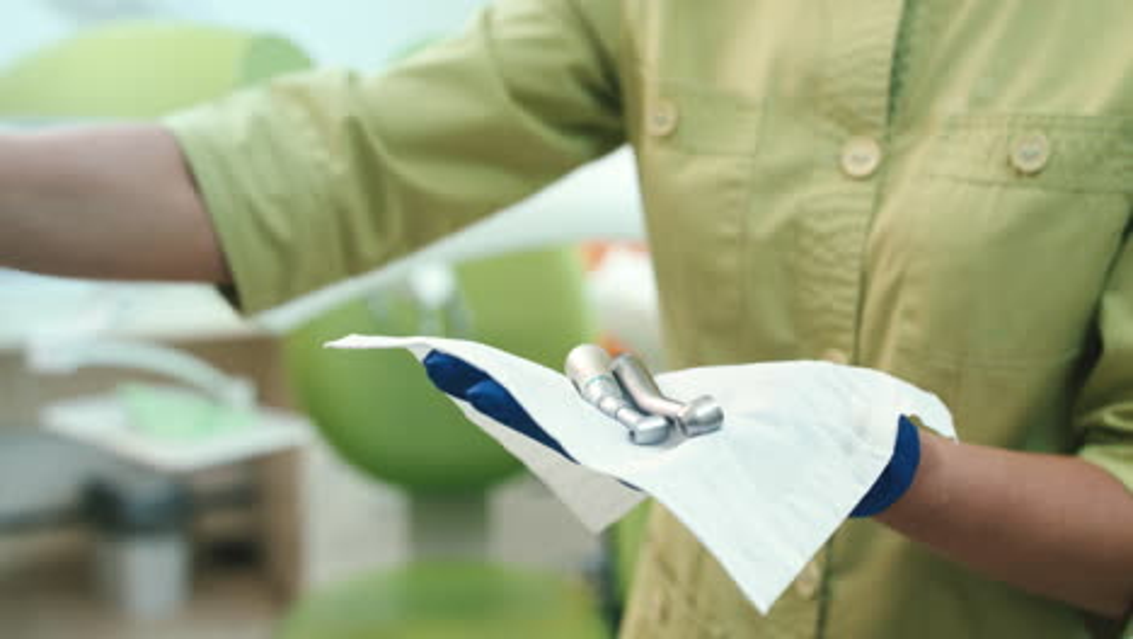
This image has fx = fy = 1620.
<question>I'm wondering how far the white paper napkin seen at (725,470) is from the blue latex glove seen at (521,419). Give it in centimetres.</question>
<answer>7.8 centimetres.</answer>
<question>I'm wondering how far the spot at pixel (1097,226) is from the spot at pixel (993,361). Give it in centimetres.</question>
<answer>8.1 centimetres.</answer>
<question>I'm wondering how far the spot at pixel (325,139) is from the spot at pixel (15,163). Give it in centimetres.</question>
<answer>16.8 centimetres.</answer>
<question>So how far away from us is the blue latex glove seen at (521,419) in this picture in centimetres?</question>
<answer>60.4 centimetres.</answer>
